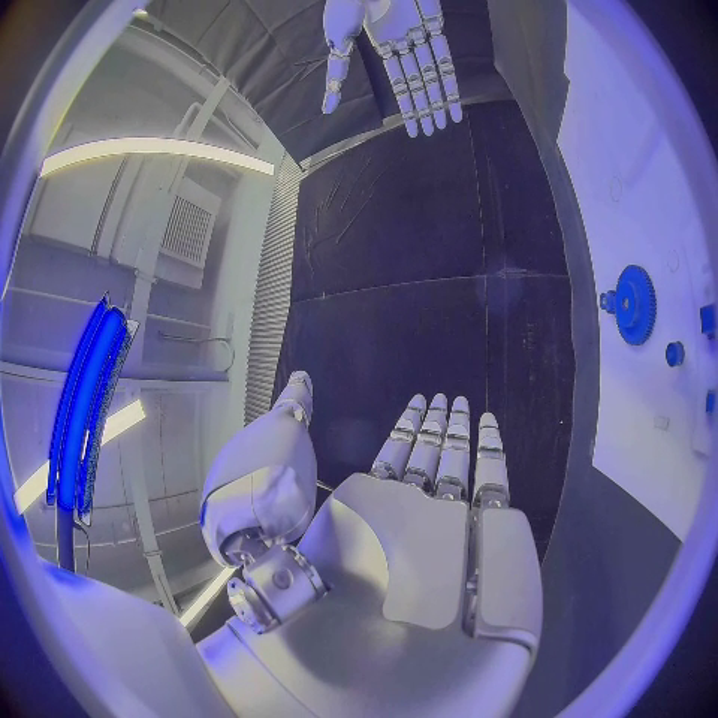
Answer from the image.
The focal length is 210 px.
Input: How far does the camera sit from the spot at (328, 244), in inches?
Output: The spot at (328, 244) sits about 39.1in away.
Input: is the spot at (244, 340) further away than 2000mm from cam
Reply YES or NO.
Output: NO
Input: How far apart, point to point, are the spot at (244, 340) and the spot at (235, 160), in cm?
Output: Estimated: 113.7cm.
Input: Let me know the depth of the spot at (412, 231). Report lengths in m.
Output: Close to 0.791m.
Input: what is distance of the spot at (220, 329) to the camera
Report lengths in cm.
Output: 146.6cm from the camera.
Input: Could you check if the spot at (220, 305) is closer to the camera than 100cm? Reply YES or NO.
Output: NO
